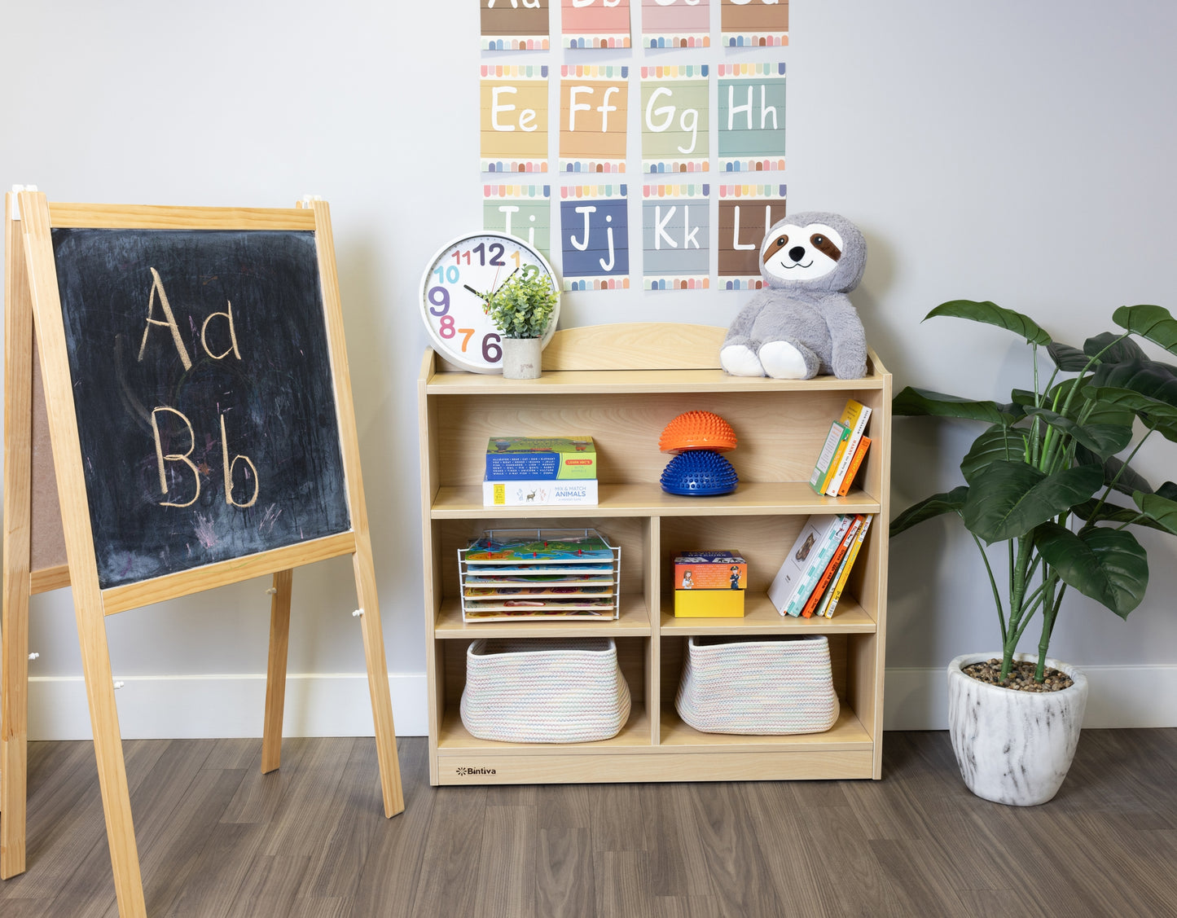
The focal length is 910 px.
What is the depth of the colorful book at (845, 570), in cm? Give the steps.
Endpoints: (872, 515), (821, 616)
True size ≈ 25.7 cm
Size in the image = √((872 − 821)² + (616 − 515)²) = 113 px
Depth = focal length × true size ÷ size in the image = 910 × 25.7 ÷ 113 = 207.0 cm
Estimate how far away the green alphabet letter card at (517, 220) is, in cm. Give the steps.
Endpoints: (545, 184), (546, 257)
True size ≈ 17.2 cm
Size in the image = √((546 − 545)² + (257 − 184)²) = 73 px
Depth = focal length × true size ÷ size in the image = 910 × 17.2 ÷ 73 = 214.4 cm
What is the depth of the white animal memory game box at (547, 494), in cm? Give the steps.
Endpoints: (483, 494), (598, 491)
True size ≈ 25.4 cm
Size in the image = √((598 − 483)² + (494 − 491)²) = 115 px
Depth = focal length × true size ÷ size in the image = 910 × 25.4 ÷ 115 = 201.0 cm
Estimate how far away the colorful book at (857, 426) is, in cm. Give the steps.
Endpoints: (861, 403), (825, 493)
True size ≈ 21.8 cm
Size in the image = √((861 − 825)² + (493 − 403)²) = 97 px
Depth = focal length × true size ÷ size in the image = 910 × 21.8 ÷ 97 = 204.5 cm
